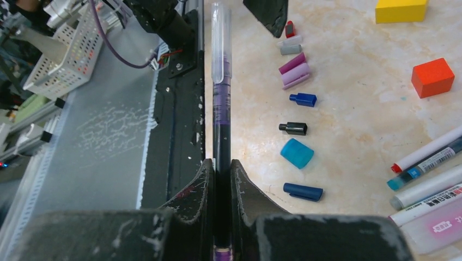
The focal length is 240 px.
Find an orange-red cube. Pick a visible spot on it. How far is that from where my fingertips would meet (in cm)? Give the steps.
Where the fingertips would meet: pixel (224, 164), depth ≈ 14.9 cm
Orange-red cube: pixel (432, 80), depth ≈ 22.3 cm
Forward = object depth - fingertip depth = 22.3 - 14.9 = 7.4 cm
Right of the fingertips ≈ 19.7 cm
Down from the fingertips ≈ -7.0 cm
Total distance = √(forward² + right² + down²) = √(7.4² + 19.7² + (-7.0)²) = 22.2 cm
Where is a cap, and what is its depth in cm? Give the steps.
Position in the image: (308, 193)
Opposite edges: (283, 189), (321, 195)
Apparent span = √((321 - 283)² + (195 - 189)²) = 38 px
Physical span ≈ 4.1 cm
Depth = focal length × physical span / apparent span = 240 × 4.1 / 38 = 25.9 cm
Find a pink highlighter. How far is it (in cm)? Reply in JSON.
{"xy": [432, 231], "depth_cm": 18.6}
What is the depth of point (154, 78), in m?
0.523
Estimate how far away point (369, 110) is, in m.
0.265
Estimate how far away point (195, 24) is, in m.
0.527
